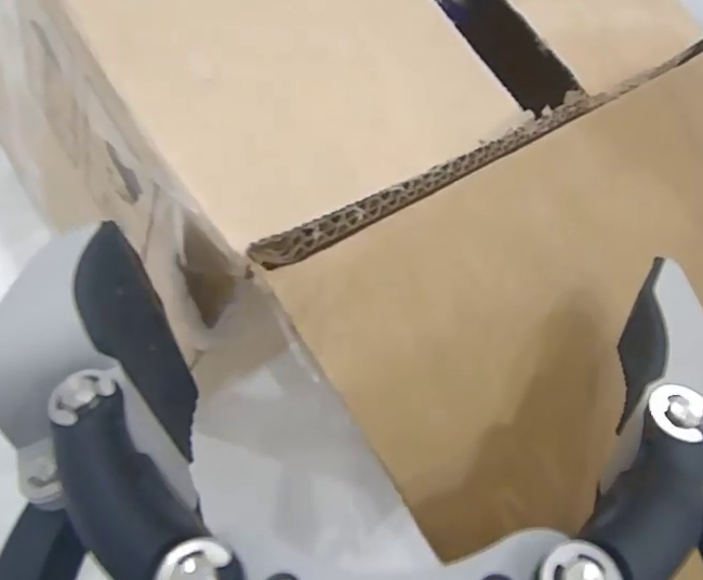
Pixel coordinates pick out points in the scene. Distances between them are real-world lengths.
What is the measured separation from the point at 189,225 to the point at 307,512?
0.179 m

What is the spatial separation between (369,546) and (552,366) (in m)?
0.166

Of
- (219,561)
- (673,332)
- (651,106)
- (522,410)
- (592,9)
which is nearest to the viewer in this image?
(219,561)

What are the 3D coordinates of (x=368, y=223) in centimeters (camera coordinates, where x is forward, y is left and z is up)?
(11.6, -0.4, 1.5)

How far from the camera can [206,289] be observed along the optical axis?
0.121 m

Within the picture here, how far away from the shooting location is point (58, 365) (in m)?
0.085

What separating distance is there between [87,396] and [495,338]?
0.083m

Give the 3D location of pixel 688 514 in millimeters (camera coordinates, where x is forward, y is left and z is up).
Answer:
(69, -46, -31)

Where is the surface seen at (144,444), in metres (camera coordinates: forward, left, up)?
(0.083, 0.031, -0.023)

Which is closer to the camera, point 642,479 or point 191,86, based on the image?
point 642,479

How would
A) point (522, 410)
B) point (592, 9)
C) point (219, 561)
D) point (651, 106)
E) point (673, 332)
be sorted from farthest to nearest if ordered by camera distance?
point (592, 9)
point (651, 106)
point (522, 410)
point (673, 332)
point (219, 561)

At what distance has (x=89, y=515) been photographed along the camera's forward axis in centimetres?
7.2

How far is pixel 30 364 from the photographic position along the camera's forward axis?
0.282 ft

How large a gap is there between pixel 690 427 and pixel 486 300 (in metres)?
0.052

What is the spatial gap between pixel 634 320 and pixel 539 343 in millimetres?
23

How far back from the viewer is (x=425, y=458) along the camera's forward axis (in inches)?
4.14

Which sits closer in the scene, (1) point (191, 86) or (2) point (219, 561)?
(2) point (219, 561)

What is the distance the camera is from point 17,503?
0.209 m

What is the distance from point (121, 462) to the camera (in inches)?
2.99

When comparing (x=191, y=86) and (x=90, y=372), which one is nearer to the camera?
(x=90, y=372)

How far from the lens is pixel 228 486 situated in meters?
0.238

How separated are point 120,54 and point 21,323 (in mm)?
60

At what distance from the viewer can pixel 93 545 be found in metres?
0.071
